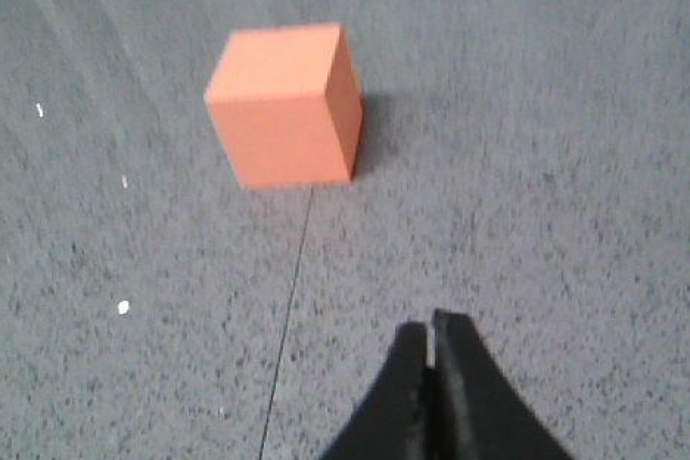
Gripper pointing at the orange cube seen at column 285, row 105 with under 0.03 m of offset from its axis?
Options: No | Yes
No
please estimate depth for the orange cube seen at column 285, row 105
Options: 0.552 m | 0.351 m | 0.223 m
0.351 m
